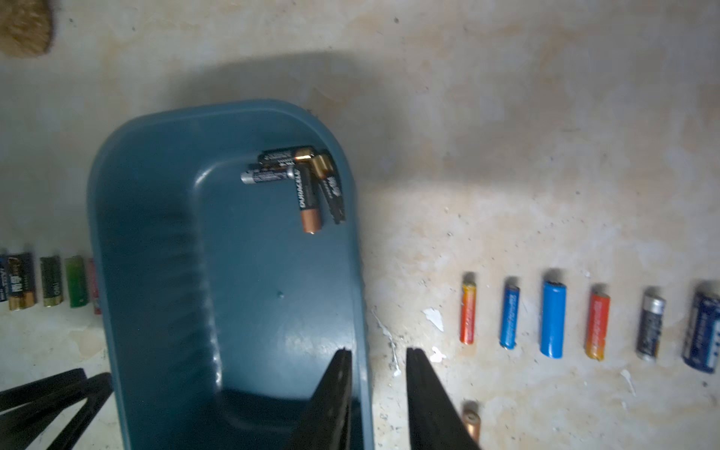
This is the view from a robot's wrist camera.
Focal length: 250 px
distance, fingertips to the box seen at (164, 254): 18 centimeters
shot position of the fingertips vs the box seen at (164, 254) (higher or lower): lower
